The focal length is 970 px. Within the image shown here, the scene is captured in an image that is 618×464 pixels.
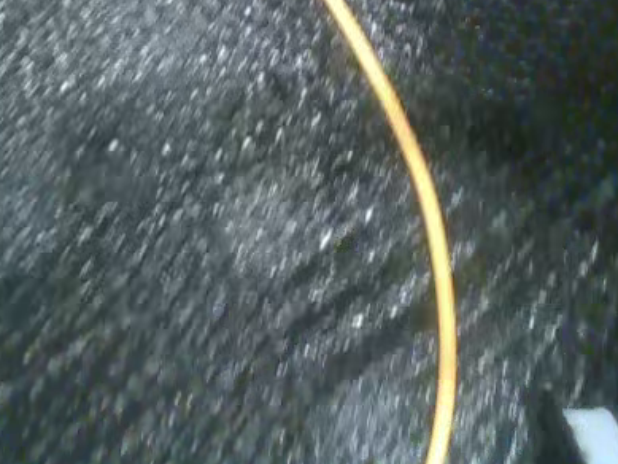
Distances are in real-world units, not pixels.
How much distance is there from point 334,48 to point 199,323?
11.4 cm

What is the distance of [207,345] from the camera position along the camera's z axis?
1.166 feet

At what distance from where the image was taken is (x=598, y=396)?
0.363 metres

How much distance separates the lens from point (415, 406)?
1.183 ft

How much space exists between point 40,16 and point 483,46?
166 millimetres

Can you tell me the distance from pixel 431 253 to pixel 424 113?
0.172ft

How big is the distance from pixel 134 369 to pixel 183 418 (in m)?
0.025

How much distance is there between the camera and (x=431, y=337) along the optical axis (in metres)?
0.362

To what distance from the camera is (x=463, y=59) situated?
36.6 centimetres

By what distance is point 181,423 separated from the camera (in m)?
0.354

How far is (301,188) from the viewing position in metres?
0.360

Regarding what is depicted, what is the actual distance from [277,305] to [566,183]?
118 mm

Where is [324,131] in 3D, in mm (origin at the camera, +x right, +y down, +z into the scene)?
(6, -38, 361)

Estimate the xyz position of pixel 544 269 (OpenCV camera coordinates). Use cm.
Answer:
(8.7, 1.4, 36.6)

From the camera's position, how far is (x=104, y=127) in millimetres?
353

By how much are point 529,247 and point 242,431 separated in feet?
0.414

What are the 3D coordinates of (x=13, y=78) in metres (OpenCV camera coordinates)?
(-0.108, -0.056, 0.349)

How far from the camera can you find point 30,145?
350 mm
